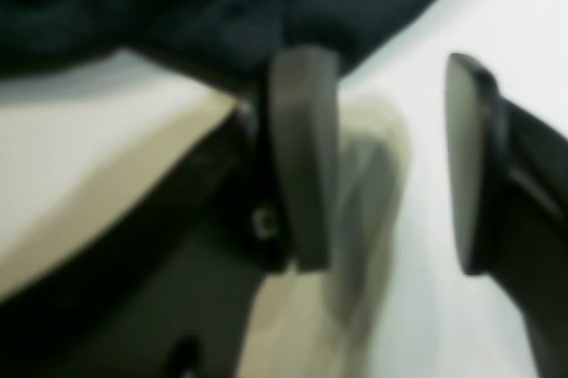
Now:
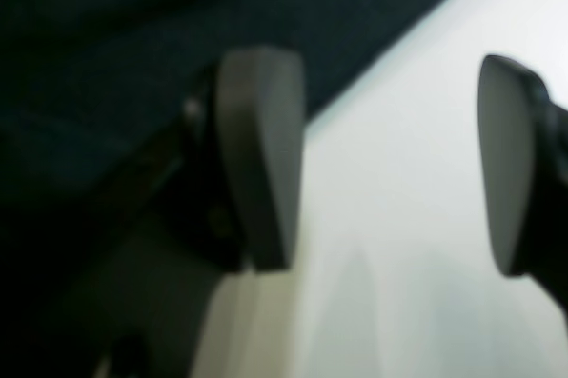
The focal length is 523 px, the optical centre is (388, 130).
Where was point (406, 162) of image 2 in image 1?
out of view
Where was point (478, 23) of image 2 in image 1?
out of view
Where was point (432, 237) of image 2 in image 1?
out of view
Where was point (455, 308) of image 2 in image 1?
out of view
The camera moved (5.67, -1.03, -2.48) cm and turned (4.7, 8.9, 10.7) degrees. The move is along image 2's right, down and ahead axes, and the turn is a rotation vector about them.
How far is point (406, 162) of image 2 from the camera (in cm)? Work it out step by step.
Match in image 1: out of view, so can't triangulate
Depth by eye ≈ 17.0 cm
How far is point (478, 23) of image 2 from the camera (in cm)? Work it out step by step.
Match in image 1: out of view, so can't triangulate
Depth by eye ≈ 18.5 cm
